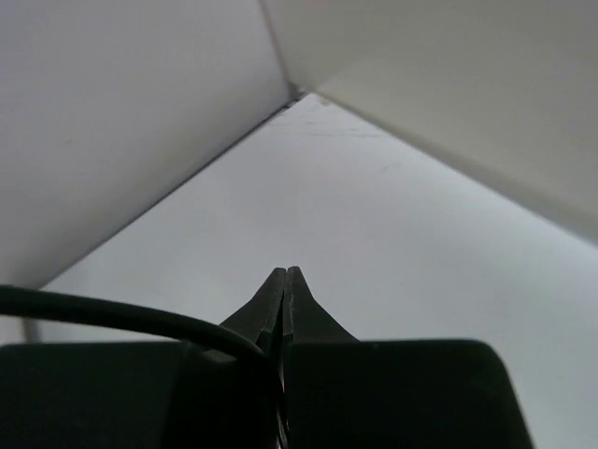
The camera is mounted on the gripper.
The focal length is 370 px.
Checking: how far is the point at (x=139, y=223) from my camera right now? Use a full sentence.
Seen from the camera, the point at (x=139, y=223) lies at a depth of 717 millimeters.

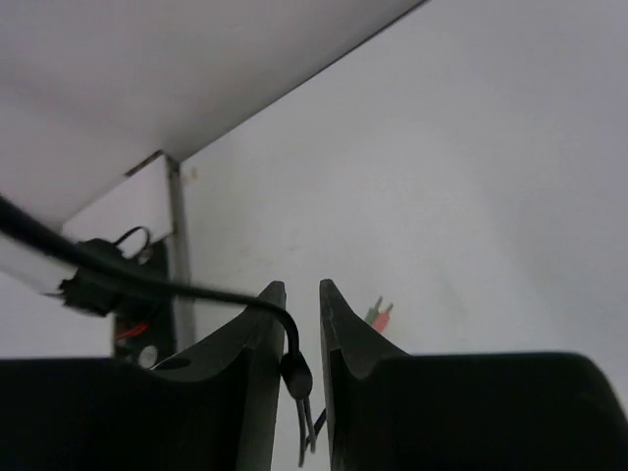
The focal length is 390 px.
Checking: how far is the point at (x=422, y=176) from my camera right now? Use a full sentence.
Seen from the camera, the point at (x=422, y=176) lies at a depth of 443 millimeters.

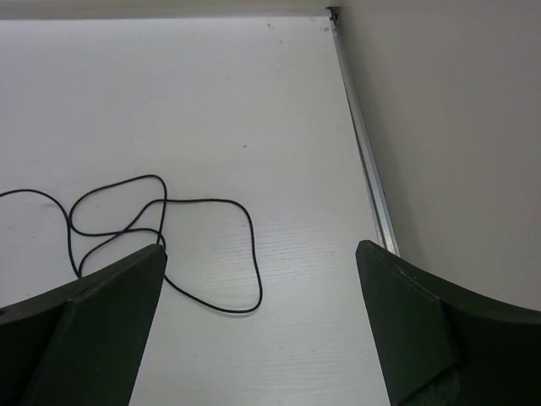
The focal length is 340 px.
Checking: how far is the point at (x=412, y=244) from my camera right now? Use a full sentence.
Seen from the camera, the point at (x=412, y=244) lies at a depth of 447 millimeters.

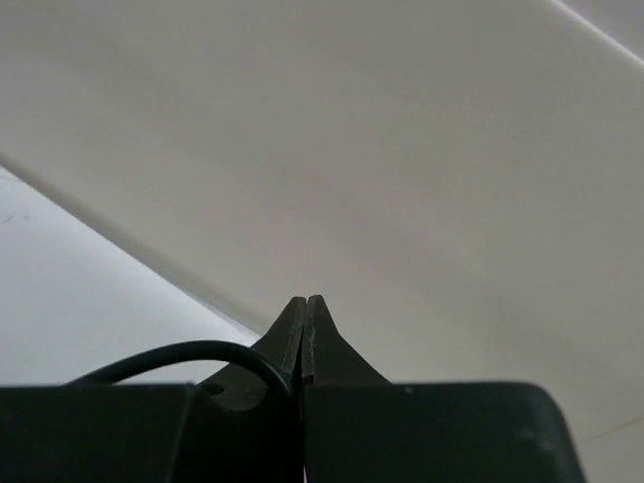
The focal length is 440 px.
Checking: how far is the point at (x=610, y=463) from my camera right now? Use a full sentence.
Seen from the camera, the point at (x=610, y=463) lies at a depth of 536 millimeters.

